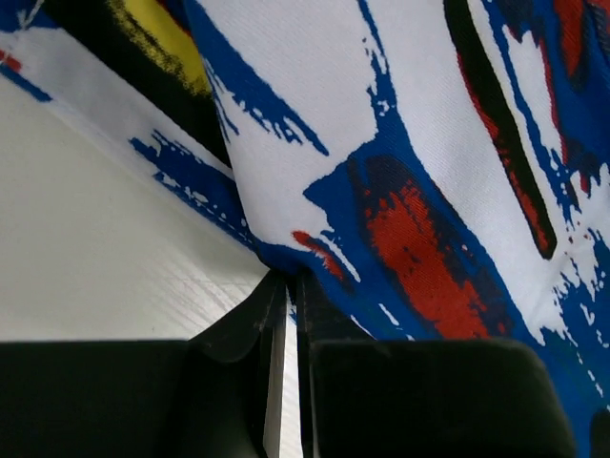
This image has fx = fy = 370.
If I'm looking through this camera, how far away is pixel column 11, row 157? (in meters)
roughly 0.12 m
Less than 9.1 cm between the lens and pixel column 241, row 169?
no
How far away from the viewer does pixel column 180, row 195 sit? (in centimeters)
roughly 13 cm
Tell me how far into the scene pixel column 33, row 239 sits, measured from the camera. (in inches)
roughly 5 in
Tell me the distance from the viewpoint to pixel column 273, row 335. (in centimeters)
roughly 9 cm
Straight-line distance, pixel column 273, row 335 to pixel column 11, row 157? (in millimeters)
roughly 102 mm
